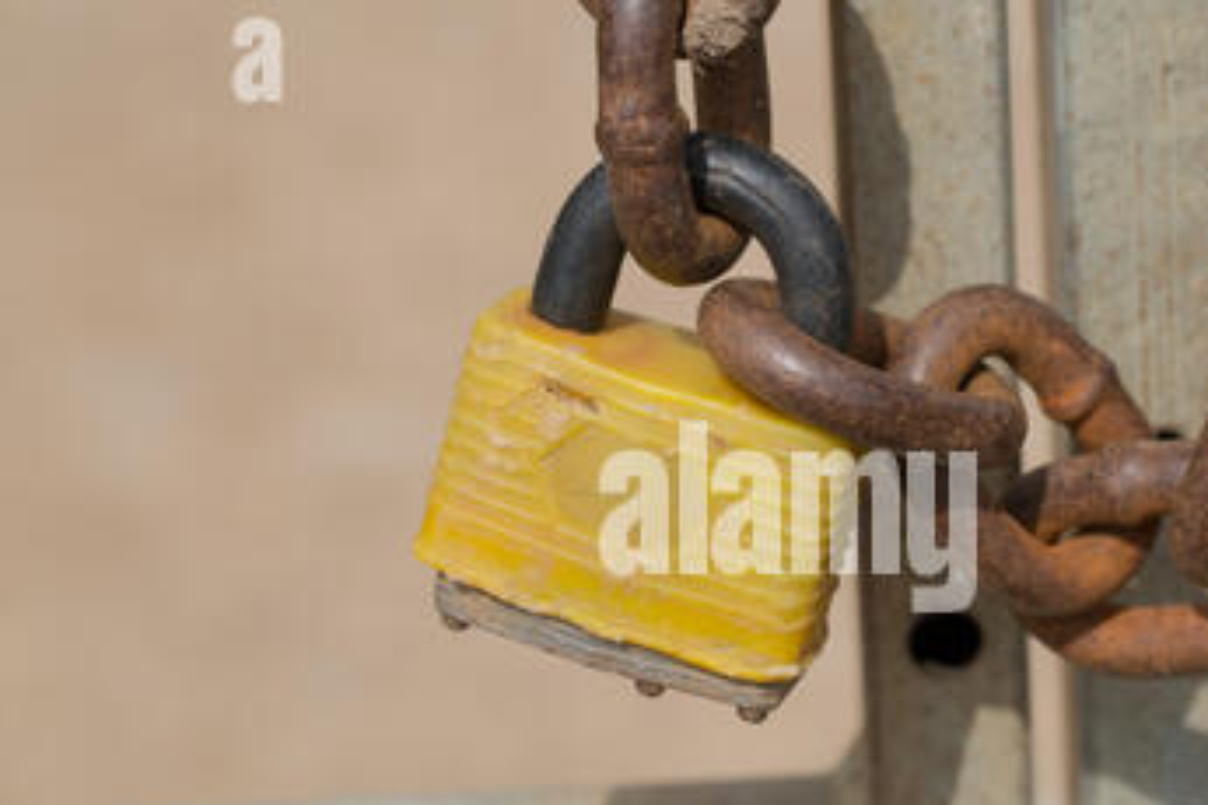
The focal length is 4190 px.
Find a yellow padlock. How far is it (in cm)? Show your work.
Position in the image: (649, 460)
Endpoints: (614, 670), (698, 138)
Apparent size = sqrt((698 - 614)^2 + (670 - 138)^2) = 539 px
Physical size ≈ 6.4 cm
Depth = focal length * physical size / apparent size = 4190 * 6.4 / 539 = 49.8 cm
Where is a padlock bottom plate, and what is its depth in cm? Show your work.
Position in the image: (600, 649)
Endpoints: (435, 596), (779, 705)
Apparent size = sqrt((779 - 435)^2 + (705 - 596)^2) = 361 px
Physical size ≈ 4.3 cm
Depth = focal length * physical size / apparent size = 4190 * 4.3 / 361 = 49.9 cm
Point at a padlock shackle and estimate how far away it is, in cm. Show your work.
Position in the image: (733, 201)
Endpoints: (544, 253), (842, 236)
Apparent size = sqrt((842 - 544)^2 + (253 - 236)^2) = 298 px
Physical size ≈ 3.5 cm
Depth = focal length * physical size / apparent size = 4190 * 3.5 / 298 = 49.2 cm
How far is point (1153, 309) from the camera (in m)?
0.525
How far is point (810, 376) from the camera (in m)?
0.483
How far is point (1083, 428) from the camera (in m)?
0.514
